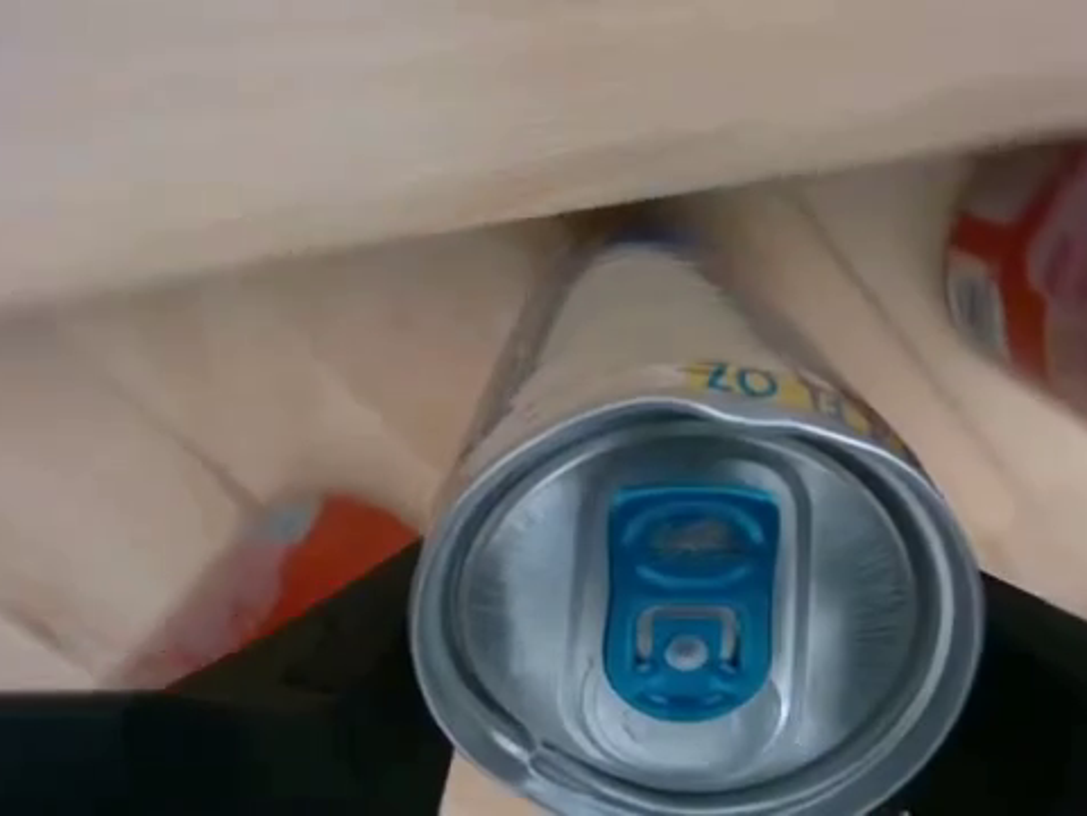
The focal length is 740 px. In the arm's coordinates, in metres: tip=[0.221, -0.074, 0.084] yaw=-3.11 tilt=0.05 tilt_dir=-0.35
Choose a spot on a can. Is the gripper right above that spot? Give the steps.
Can: at (698, 601)
Spot straight below the gripper: (664, 536)
Offset right in the image ≈ 0.001 m
Offset up in the image ≈ 0.015 m (measured in the arm's xy plane; from this camera angle, the point appears below the landing spot)
Image right, in the arm's axes = (cos(yaw), sin(yaw)) = (cos(-3.11), sin(-3.11)) = (-1.000, -0.032)
Image up, in the arm's axes = (-sin(yaw), cos(yaw)) = (0.032, -1.000)
Move = offset right · image right + offset up · image up = 0.001 · (-1.000, -0.032) + 0.015 · (0.032, -1.000) = (-0.001, -0.015) m
New position = tip + move = (0.221, -0.074) + (-0.001, -0.015) = (0.220, -0.089) m
Distance to move = √((-0.001)² + (-0.015)²) = 0.015 m
Lined up (within 0.02 m)? 0.015 < 0.02, so yes
